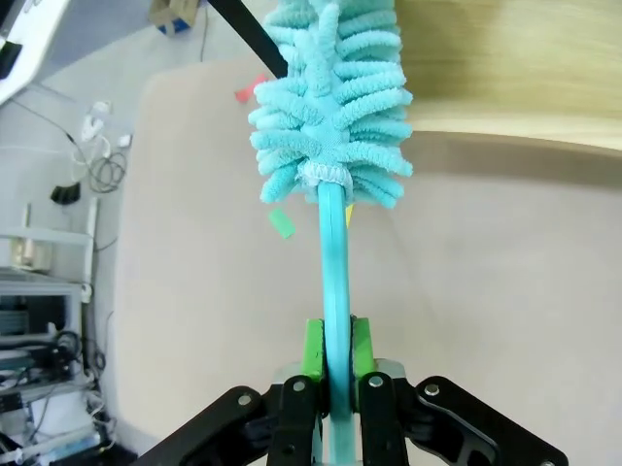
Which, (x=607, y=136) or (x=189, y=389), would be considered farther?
(x=189, y=389)

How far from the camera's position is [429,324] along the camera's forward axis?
14.13 inches

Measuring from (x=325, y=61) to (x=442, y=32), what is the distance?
15.7cm

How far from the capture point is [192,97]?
486mm

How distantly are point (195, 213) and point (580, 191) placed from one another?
19.05 inches

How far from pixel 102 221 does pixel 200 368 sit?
1.67 meters

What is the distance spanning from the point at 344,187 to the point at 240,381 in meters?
0.37

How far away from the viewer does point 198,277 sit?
0.45 metres

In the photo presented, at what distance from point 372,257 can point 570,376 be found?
27.3 cm

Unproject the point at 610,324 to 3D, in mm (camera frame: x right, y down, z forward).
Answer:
(337, 98, 289)

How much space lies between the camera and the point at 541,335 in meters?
0.32

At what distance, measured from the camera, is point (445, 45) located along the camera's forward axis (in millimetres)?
218

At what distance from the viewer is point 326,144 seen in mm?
125

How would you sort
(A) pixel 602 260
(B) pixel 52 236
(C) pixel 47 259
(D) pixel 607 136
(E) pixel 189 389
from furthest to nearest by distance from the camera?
(C) pixel 47 259, (B) pixel 52 236, (E) pixel 189 389, (A) pixel 602 260, (D) pixel 607 136

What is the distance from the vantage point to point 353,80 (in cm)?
12.6

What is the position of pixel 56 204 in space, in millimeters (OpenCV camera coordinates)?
(-1726, -231, 1918)

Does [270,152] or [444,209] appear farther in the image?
[444,209]

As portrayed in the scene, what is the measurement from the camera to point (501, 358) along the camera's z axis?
33.0 centimetres

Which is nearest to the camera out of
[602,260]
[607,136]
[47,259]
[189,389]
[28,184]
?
[607,136]

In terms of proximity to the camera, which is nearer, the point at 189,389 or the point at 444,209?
the point at 444,209

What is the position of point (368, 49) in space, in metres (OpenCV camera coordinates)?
(0.023, -0.080, 0.133)

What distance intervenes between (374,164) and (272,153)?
40 mm

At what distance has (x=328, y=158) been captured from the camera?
12.5cm
